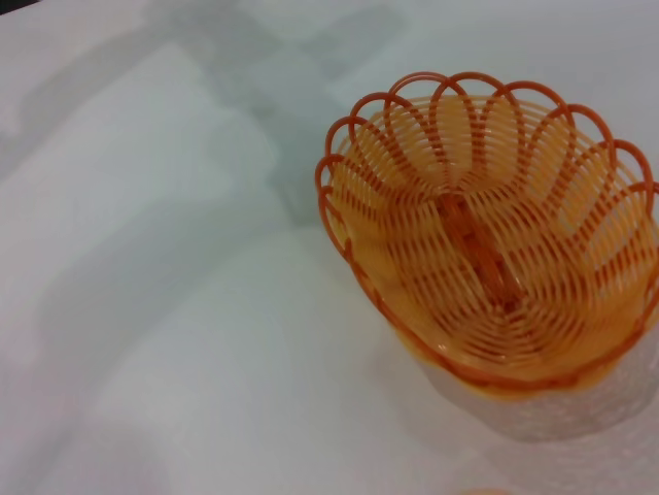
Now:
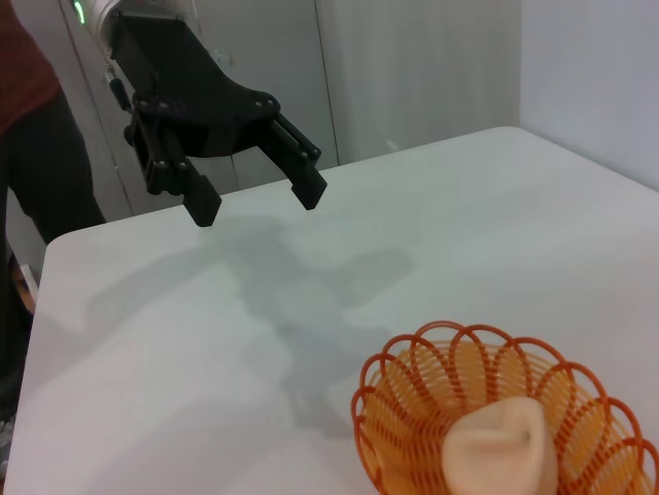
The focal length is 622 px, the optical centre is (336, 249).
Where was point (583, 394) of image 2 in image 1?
[584, 140]
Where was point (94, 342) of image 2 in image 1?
[33, 138]
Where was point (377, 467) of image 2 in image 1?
[346, 238]
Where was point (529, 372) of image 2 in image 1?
[522, 123]
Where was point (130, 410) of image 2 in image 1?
[80, 206]
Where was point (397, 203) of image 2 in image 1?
out of view
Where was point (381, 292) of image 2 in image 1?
[354, 57]
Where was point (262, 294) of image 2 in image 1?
[217, 71]
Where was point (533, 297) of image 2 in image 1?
[530, 46]
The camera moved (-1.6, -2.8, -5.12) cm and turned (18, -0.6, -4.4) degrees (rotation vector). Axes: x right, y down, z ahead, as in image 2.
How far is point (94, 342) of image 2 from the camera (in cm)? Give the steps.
Match in image 1: (33, 138)
Lens distortion: small
Without the rotation = (33, 138) rotated by (-18, 0.6, 4.4) degrees = (46, 313)
Disparity in x = 46 − 94 = -48 px
Pixels from centre = 46 − 336 = -290 px
Depth = (focal length × move right − pixels from centre × move ahead) ÷ disparity = (622 × (-1.6) − (-290) × (-5.12)) ÷ (-48) = (-995.2 − 1484.8) ÷ (-48) = -2480 ÷ (-48) = 51.7 cm
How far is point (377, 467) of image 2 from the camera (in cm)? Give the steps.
Match in image 1: (346, 238)
Lens distortion: small
Without the rotation = (346, 238) rotated by (-18, 0.6, 4.4) degrees = (346, 440)
Disparity in x = 346 − 377 = -31 px
Pixels from centre = 346 − 336 = 10 px
Depth = (focal length × move right − pixels from centre × move ahead) ÷ disparity = (622 × (-1.6) − 10 × (-5.12)) ÷ (-31) = (-995.2 − (-51.2)) ÷ (-31) = -944 ÷ (-31) = 30.5 cm
